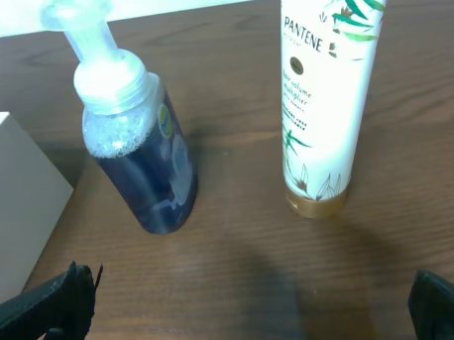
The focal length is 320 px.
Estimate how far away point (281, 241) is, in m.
0.241
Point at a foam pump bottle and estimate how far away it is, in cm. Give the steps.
Position in the image: (131, 130)
Edge pixels: (83, 126), (168, 95)
Span in pixels = √((168 - 83)² + (126 - 95)²) = 90 px
Real span ≈ 5.6 cm
Depth = focal length × real span / span in pixels = 320 × 5.6 / 90 = 19.9 cm
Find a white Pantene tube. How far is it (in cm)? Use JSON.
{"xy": [329, 31], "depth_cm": 13.9}
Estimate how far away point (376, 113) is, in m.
0.320
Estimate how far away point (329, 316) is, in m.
0.203
